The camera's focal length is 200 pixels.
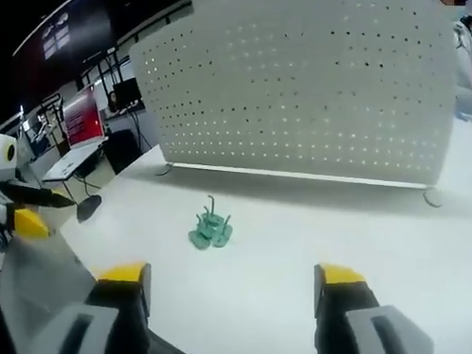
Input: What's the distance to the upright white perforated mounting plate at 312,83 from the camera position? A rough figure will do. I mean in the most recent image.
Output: about 0.29 meters
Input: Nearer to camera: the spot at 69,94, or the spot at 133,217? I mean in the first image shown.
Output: the spot at 133,217
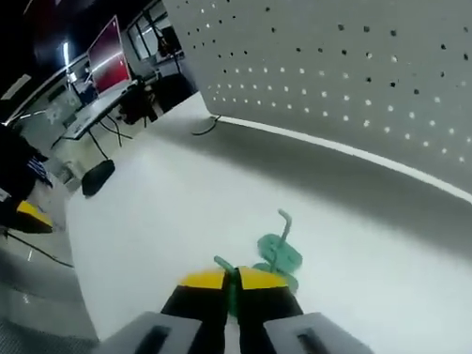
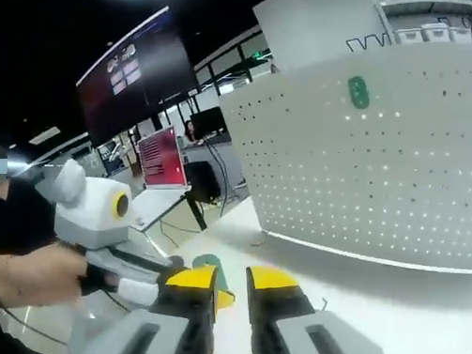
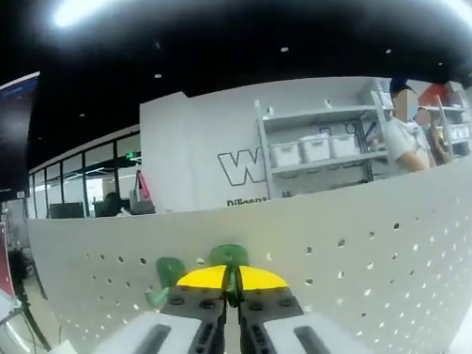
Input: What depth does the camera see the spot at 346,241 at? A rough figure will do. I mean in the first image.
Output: about 0.26 meters
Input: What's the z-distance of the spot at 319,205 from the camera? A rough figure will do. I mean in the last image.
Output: about 0.12 meters
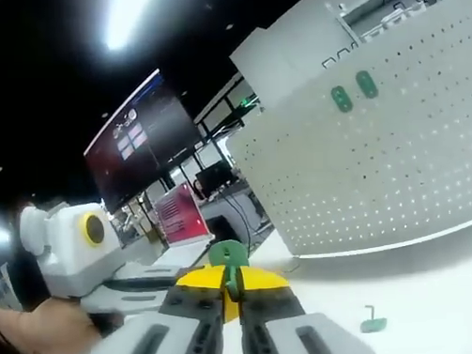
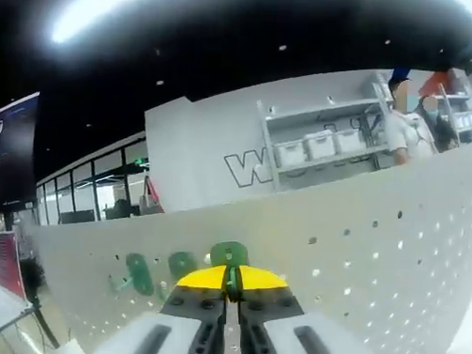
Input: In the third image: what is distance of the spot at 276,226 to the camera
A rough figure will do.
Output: about 0.48 meters
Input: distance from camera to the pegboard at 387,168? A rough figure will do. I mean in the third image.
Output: about 0.23 meters
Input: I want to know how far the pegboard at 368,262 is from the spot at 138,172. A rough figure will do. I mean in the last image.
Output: about 3.97 meters
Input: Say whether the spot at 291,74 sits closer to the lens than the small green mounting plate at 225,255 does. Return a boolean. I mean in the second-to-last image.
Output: false
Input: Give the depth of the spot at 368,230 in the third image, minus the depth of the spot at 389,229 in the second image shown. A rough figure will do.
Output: 0.15 meters
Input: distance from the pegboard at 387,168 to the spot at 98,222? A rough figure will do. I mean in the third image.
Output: about 0.35 meters
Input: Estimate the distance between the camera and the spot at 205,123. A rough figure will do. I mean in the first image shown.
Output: about 0.44 meters
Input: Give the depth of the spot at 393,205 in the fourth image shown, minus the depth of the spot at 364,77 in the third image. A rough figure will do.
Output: -0.08 meters
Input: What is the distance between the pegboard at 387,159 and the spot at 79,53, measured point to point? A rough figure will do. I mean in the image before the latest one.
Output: about 2.49 meters
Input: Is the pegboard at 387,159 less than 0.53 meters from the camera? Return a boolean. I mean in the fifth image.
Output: true
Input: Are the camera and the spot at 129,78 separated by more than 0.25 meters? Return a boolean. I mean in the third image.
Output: true
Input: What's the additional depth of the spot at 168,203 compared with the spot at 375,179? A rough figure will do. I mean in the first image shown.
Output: about 0.10 meters
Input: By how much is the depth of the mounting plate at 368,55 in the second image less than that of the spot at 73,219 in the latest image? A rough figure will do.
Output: 1.90 meters
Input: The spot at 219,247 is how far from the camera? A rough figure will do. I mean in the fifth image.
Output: about 0.13 meters
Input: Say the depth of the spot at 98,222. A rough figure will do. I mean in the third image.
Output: about 0.13 meters
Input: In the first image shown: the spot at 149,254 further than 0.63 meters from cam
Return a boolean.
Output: false
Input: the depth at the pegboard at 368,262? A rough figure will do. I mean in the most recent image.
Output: about 0.12 meters
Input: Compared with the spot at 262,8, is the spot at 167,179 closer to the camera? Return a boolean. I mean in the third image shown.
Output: true
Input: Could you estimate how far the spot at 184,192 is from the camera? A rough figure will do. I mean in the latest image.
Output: about 2.60 meters
